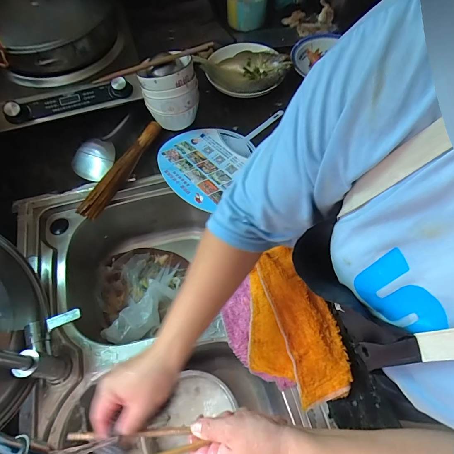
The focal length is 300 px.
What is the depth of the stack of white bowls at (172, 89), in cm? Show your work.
Opposite edges: (190, 56), (168, 130)
Physical size ~ 16.7 cm
Apparent size = sqrt((190 - 168)**2 + (130 - 56)**2) = 77 px
Depth = focal length * physical size / apparent size = 300 * 16.7 / 77 = 65.1 cm
